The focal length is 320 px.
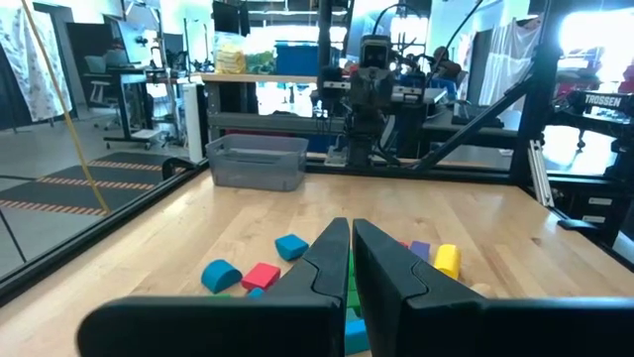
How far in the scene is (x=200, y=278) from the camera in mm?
383

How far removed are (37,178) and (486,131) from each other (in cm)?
380.9

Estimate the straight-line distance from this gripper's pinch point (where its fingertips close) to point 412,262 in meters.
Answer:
0.038

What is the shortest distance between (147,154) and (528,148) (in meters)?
3.994

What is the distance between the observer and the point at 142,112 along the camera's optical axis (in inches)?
173.67

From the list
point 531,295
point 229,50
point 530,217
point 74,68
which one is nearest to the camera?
point 531,295

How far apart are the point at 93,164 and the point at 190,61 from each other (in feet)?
6.054

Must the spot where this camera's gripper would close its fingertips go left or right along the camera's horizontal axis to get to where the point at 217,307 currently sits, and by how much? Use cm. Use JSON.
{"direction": "left", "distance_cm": 2.2}

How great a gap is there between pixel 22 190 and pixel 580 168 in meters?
3.770

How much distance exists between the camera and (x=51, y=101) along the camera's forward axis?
4.939m

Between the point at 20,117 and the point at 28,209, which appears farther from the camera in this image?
the point at 20,117

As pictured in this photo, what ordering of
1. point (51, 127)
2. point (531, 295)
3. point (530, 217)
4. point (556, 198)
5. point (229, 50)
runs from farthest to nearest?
point (51, 127) > point (229, 50) > point (556, 198) > point (530, 217) > point (531, 295)

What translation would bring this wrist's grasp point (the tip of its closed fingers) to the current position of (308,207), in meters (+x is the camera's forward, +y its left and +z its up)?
(0.471, 0.030, -0.028)

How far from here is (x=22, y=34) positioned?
4525mm

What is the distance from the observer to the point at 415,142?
42.60 inches

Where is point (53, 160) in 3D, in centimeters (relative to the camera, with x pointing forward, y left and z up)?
(348.1, 290.8, 23.7)

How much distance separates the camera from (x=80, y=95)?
4.698m

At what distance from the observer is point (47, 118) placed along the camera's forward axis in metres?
5.026

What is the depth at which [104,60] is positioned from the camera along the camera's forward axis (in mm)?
3971

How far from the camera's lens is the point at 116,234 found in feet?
1.542

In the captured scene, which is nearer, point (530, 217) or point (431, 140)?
point (530, 217)

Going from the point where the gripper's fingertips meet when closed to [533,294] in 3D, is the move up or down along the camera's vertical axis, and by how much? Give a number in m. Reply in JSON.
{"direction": "down", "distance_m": 0.111}

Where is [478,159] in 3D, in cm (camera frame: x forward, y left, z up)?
(88.1, -43.8, 6.2)

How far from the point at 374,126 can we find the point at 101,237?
0.543 meters

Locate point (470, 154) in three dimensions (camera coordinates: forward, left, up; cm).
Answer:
(90.1, -42.3, 7.8)

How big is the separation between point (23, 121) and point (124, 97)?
79.29 inches

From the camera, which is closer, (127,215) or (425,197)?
(127,215)
